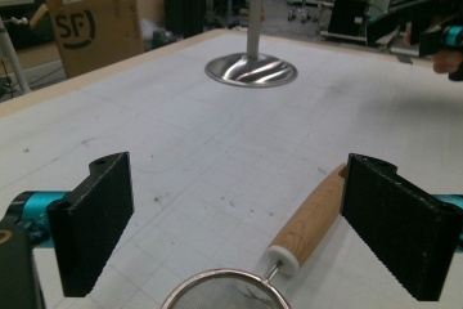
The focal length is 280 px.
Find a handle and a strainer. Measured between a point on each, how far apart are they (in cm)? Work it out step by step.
Handle: at (295, 241), depth ≈ 16.7 cm
Strainer: at (217, 289), depth ≈ 16.3 cm
Difference in the image plane ≈ 5.3 cm
Depth difference = 16.7 − 16.3 = 0.4 cm
Distance = √(difference in the image plane² + depth difference²) = √(5.3² + 0.4²) = 5.3 cm
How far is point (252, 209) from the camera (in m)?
0.215
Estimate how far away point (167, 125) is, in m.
0.314
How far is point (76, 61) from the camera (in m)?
1.754
